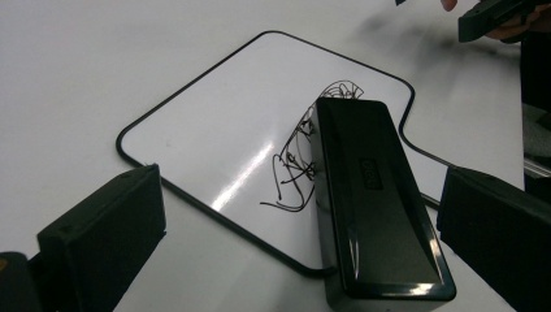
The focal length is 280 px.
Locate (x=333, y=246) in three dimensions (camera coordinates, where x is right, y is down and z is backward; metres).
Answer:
(0.026, 0.040, -0.126)

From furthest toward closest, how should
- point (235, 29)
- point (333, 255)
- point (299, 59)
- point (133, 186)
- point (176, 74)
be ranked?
point (235, 29) → point (299, 59) → point (176, 74) → point (333, 255) → point (133, 186)

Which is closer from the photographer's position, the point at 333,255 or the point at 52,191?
the point at 333,255

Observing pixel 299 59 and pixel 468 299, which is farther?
pixel 299 59

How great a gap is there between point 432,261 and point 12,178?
0.228m

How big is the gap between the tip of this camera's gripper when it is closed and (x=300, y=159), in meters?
0.078

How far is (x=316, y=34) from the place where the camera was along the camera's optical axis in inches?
12.30

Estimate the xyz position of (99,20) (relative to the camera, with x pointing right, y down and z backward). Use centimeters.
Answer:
(-17.9, -13.8, -28.4)

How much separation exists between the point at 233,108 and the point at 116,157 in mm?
87

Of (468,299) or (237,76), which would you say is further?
(237,76)

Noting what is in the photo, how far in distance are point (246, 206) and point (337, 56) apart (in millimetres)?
191

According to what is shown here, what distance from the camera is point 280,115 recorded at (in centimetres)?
21.7

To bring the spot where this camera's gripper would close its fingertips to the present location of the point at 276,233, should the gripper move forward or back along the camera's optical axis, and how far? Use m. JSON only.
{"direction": "forward", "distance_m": 0.042}

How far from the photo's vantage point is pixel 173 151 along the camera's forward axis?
18.4 cm

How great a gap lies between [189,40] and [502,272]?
289 millimetres

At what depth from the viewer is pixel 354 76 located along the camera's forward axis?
0.860 feet

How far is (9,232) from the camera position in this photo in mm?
144

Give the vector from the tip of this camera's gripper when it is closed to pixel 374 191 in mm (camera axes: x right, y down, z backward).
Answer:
(41, 11, -29)

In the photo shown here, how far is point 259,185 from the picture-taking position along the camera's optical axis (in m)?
0.174

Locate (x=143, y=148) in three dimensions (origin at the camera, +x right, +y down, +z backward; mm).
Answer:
(-86, -5, -183)

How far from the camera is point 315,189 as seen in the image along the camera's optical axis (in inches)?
6.85

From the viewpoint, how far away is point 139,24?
28.7 cm

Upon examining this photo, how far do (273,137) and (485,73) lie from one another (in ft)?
0.838

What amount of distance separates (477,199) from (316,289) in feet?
0.303

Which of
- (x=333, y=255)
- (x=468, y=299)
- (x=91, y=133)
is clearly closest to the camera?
(x=333, y=255)

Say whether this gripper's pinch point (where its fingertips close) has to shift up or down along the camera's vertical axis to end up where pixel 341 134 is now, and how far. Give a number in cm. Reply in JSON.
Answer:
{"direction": "up", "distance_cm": 2.0}

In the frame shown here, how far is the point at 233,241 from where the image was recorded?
0.499 feet
